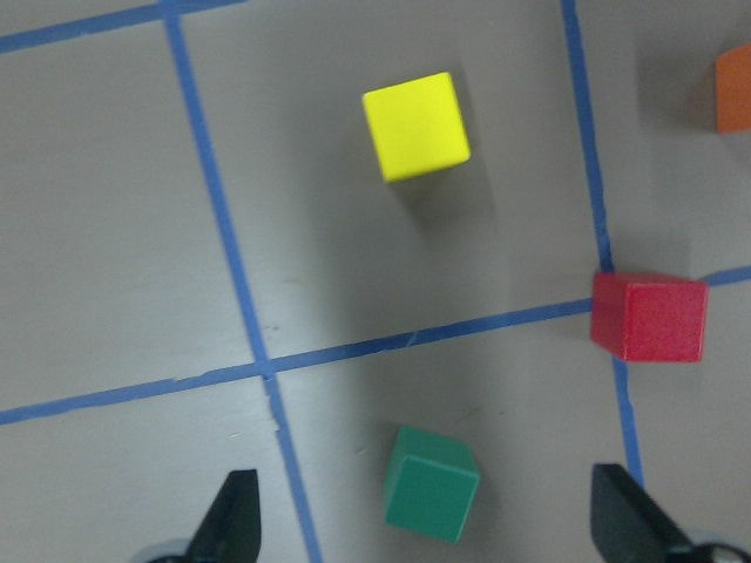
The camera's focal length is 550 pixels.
Going sideways from the left border of the picture to the green block @ <431, 475>, would the path cross the red block @ <648, 316>'s horizontal position?
no

With col = 1 - int(2 * x / width), which index would the red block @ <648, 316> get, column 1 or column 0?
column 0

